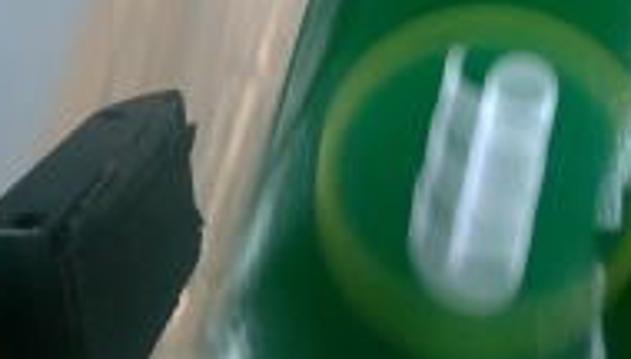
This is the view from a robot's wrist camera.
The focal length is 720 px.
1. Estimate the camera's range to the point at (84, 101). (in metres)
About 0.232 m.
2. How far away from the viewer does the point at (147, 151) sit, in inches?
It's 3.6 in away.
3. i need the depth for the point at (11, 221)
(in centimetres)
7.5 cm or so.
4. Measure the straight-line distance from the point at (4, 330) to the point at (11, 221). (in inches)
About 0.5 in.
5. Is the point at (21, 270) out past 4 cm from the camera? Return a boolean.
true
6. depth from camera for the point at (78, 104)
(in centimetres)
It's 23.2 cm away.
